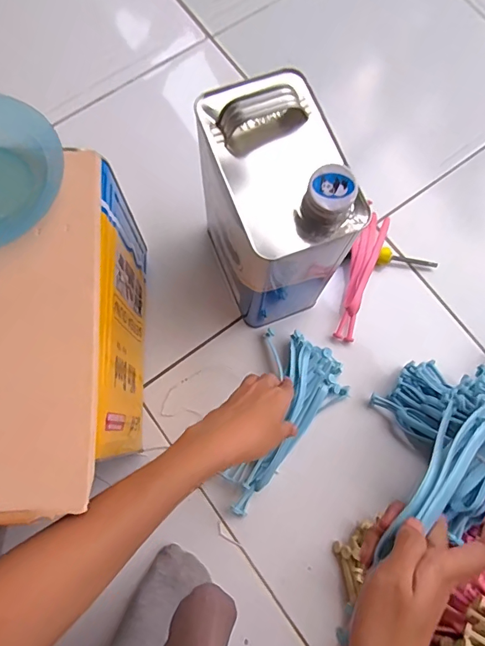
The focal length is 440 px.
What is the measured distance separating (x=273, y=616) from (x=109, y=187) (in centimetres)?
49.5

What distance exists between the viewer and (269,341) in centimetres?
57.2

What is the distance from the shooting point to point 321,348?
56.6 centimetres

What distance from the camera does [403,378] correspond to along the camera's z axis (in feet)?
1.78

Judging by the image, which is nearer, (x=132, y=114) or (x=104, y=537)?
(x=104, y=537)

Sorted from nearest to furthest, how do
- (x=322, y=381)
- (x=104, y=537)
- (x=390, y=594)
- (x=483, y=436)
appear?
(x=390, y=594) < (x=104, y=537) < (x=483, y=436) < (x=322, y=381)

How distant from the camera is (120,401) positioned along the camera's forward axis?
42.3cm

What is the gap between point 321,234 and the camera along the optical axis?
1.192ft

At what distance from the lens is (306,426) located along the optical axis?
53.6 cm

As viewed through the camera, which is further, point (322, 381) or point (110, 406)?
point (322, 381)

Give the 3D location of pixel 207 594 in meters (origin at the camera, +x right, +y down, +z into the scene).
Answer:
(-0.028, 0.221, 0.357)

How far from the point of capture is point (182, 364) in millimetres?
566

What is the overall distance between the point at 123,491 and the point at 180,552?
9.54 inches

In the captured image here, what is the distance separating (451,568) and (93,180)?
36.7 cm

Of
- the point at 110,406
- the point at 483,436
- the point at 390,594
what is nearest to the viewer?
the point at 390,594

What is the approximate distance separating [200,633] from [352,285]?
16.46 inches

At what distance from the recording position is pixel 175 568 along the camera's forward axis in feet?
1.61

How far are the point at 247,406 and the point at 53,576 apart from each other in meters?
0.18

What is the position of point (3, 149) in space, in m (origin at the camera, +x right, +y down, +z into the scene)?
(-0.194, -0.141, 0.356)

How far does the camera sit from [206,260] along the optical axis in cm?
61.6

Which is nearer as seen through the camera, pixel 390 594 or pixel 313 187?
pixel 390 594

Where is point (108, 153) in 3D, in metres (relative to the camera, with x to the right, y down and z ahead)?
(-0.215, -0.272, 0.703)

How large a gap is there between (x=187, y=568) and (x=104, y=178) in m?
0.42
